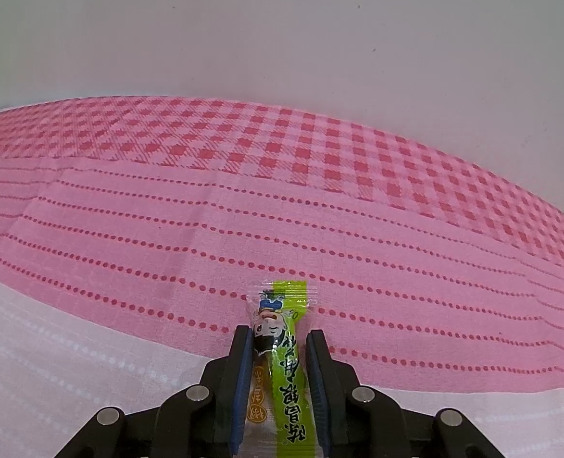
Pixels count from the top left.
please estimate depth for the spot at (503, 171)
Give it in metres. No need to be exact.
0.30 m, roughly.
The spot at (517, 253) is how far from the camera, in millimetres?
Its depth is about 198 mm.
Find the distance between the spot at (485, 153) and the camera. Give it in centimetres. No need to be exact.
Close to 29 cm.
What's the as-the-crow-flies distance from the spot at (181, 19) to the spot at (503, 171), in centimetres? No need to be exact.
The distance is about 42 cm.
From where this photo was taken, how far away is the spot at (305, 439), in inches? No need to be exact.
Roughly 3 in from the viewpoint.
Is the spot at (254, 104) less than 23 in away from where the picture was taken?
Yes
